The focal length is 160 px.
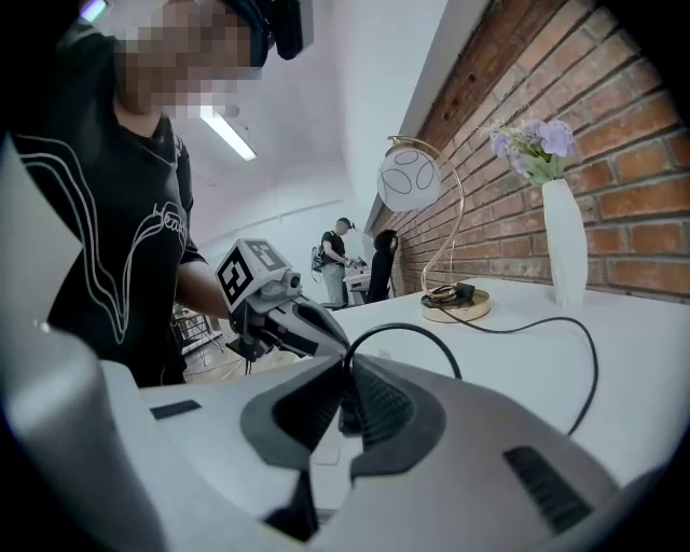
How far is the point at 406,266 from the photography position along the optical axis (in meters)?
1.38

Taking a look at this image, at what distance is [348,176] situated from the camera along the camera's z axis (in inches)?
110.22

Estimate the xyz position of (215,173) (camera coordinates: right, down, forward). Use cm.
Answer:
(-274.3, -213.1, 252.5)

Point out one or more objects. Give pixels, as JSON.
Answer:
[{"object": "black plug", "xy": [343, 409]}]

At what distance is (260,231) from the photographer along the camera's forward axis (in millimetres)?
2990

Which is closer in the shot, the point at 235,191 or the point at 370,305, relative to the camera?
the point at 370,305

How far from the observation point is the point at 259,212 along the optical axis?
296.0 cm

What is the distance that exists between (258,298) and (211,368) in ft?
9.11

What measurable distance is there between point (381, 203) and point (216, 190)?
3.75 metres

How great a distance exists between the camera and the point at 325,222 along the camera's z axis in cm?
296.5

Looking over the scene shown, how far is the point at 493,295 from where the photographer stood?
12.57 inches

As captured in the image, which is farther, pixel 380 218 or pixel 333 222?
pixel 333 222

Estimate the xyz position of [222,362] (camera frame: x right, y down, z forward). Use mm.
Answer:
(-1859, 1335, 1924)

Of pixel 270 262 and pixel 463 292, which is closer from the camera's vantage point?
pixel 270 262

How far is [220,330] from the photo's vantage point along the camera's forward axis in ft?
10.08

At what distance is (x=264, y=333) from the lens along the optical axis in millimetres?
191

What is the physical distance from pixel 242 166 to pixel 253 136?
0.94 m

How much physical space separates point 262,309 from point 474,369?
250mm
